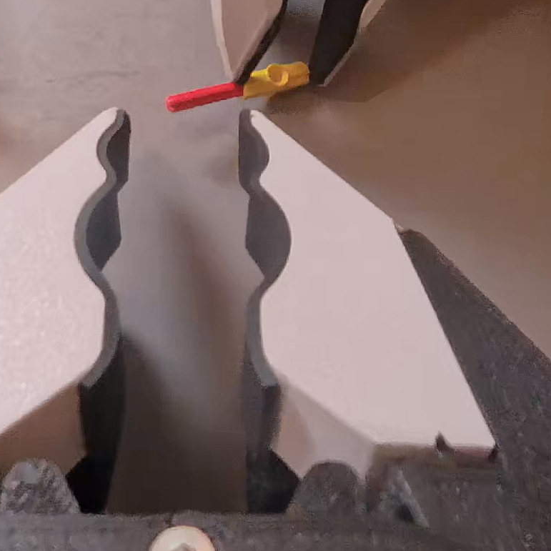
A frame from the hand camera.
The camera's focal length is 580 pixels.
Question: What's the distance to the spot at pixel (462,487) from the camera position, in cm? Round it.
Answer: 7cm

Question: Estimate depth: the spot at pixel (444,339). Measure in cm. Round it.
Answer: 8cm

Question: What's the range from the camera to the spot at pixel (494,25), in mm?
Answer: 198mm

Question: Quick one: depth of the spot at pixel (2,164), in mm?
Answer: 151mm

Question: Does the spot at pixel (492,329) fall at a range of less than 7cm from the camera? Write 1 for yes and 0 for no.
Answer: 0

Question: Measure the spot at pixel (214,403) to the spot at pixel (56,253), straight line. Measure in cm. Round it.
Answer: 8cm

